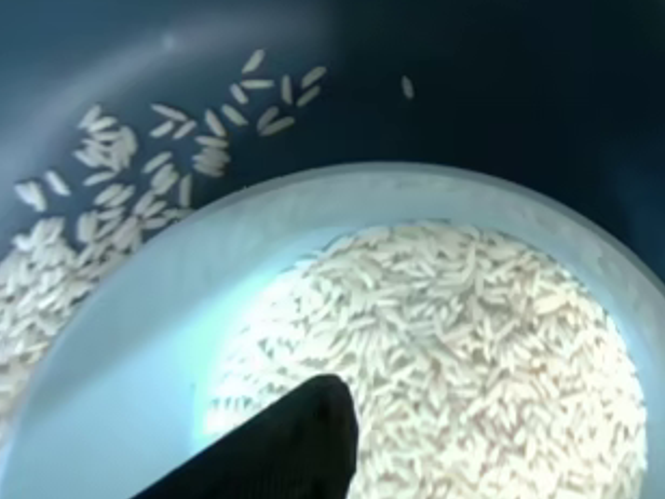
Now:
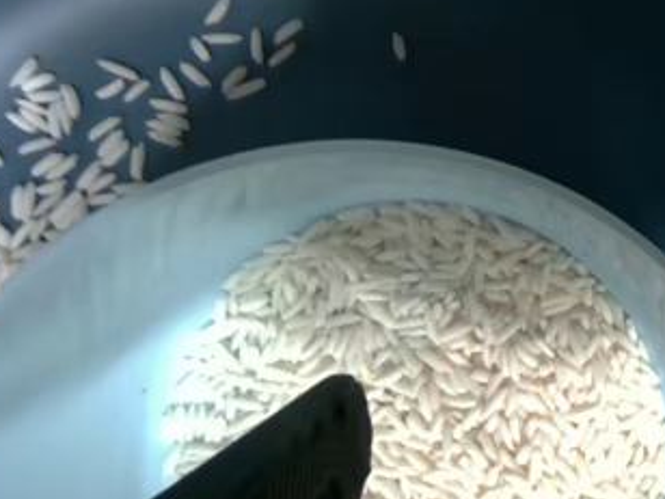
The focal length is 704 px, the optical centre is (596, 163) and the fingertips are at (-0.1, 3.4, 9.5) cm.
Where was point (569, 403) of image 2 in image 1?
[559, 390]
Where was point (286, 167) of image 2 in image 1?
[311, 190]
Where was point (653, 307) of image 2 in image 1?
[628, 304]
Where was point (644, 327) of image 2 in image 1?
[621, 322]
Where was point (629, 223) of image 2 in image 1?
[607, 230]
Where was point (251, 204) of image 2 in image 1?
[283, 224]
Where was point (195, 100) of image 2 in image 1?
[234, 136]
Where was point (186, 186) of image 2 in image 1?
[227, 210]
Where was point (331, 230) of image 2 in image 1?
[351, 245]
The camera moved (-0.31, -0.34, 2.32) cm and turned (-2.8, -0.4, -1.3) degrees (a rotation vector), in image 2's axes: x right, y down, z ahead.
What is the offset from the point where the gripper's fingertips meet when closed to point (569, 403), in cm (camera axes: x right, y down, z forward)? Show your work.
In image 1: (559, 390)
Lens distortion: small
With the camera's turn undone = (559, 390) rotated by (2.8, 0.4, 1.3) degrees = (560, 352)
Disparity in y = 352 - 403 = -51 px
Pixels from centre = 352 - 163 = 189 px
Depth = (focal length * move down - pixels from centre * move ahead) / disparity = (704 * (-0.34) - 189 * 2.32) / (-51) = (-239.36 - 438.48) / (-51) = -677.84 / (-51) = 13.3 cm
Right of the camera = (x - centre x) * depth / focal length = (569 - 596) * 13.3 / 704 = -0.5 cm
Down from the camera = (y - centre y) * depth / focal length = (403 - 163) * 13.3 / 704 = 4.5 cm
Offset = (right, down, depth) - fingertips = (-0.5, 4.5, 13.3) - (-0.1, 3.4, 9.5) = (-0.4, 1.1, 3.8) cm
Would closing now pinch that exact spot? no
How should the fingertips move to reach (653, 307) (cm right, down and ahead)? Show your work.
In image 1: (628, 304)
Lens distortion: small
With the camera's turn undone = (628, 304) rotated by (2.8, 0.4, 1.3) degrees = (630, 269)
Disparity in y = 269 - 307 = -38 px
Pixels from centre = 269 - 163 = 106 px
Depth = (focal length * move down - pixels from centre * move ahead) / disparity = (704 * (-0.34) - 106 * 2.32) / (-38) = (-239.36 - 245.92) / (-38) = -485.28 / (-38) = 12.8 cm
Right of the camera = (x - centre x) * depth / focal length = (653 - 596) * 12.8 / 704 = 1.0 cm
Down from the camera = (y - centre y) * depth / focal length = (307 - 163) * 12.8 / 704 = 2.6 cm
Offset = (right, down, depth) - fingertips = (1.0, 2.6, 12.8) - (-0.1, 3.4, 9.5) = (1.1, -0.8, 3.3) cm
Would closing now pinch that exact spot? no
